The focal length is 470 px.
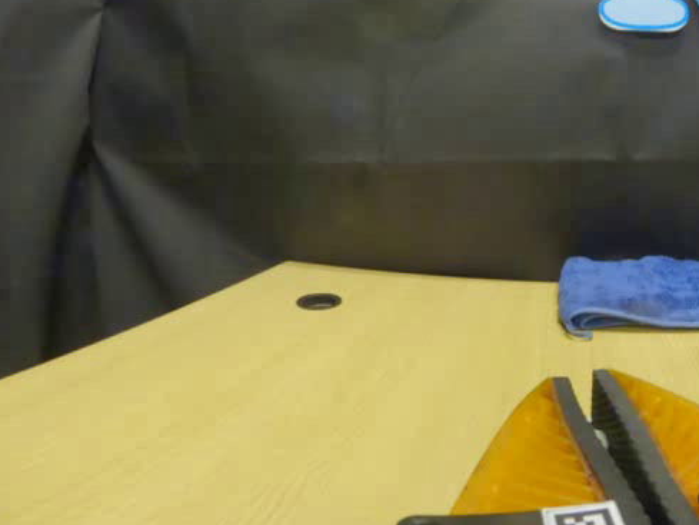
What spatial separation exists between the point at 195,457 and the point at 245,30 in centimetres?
67.5

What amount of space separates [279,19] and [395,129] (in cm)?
28.4

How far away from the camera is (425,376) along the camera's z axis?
0.401 m

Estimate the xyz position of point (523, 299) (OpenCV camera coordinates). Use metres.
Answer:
(0.227, 0.062, 0.570)

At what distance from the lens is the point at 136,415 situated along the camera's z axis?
0.331 m

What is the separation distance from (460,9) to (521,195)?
0.316m

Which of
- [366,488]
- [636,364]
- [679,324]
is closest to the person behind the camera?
[366,488]

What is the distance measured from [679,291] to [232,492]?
50.7cm

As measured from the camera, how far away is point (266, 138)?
0.695 meters

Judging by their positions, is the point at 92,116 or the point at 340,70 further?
the point at 92,116

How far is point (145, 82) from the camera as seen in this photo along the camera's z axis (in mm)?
726

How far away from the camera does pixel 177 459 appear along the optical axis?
28.2cm

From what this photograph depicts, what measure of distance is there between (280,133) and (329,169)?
4.07 inches

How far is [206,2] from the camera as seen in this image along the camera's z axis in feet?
2.116

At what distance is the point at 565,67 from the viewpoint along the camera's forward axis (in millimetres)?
494

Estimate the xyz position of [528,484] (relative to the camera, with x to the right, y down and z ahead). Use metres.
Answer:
(0.034, 0.057, 0.083)

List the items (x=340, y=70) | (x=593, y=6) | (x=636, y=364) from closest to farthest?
(x=636, y=364), (x=593, y=6), (x=340, y=70)

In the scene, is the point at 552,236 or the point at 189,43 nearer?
the point at 552,236

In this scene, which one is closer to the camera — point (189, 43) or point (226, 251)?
point (189, 43)

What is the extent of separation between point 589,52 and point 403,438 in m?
0.560

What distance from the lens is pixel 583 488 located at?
76mm

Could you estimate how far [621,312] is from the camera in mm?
431

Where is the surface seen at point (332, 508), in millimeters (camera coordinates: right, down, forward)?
(-22, 171, 241)
